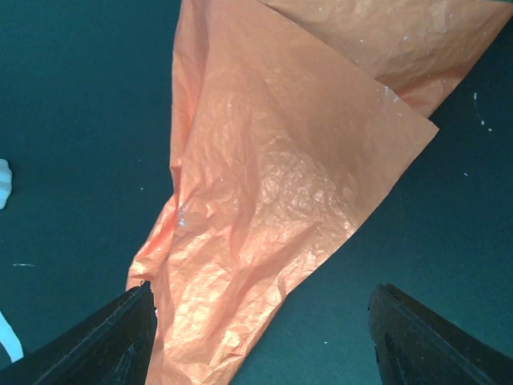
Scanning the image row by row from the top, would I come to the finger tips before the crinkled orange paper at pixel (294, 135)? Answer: No.
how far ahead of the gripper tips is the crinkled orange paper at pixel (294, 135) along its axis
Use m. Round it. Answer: 0.10 m.
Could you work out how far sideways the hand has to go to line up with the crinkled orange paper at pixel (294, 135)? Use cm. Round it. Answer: 2 cm to the right.
